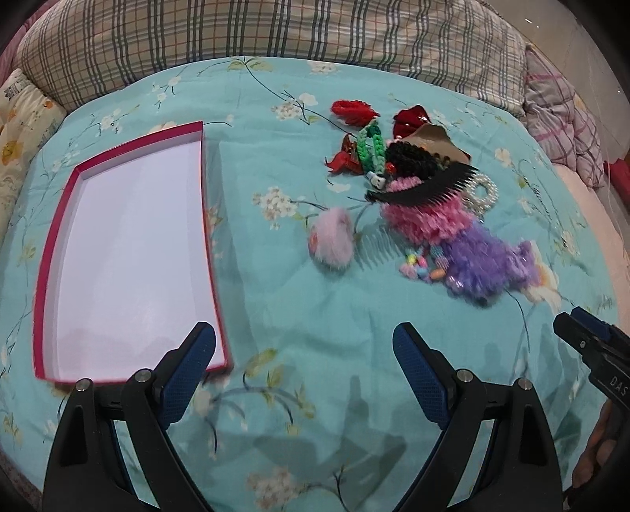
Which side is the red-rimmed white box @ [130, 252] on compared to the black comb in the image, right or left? Left
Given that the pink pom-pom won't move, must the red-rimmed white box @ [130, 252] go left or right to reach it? Right
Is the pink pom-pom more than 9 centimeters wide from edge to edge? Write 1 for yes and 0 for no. 0
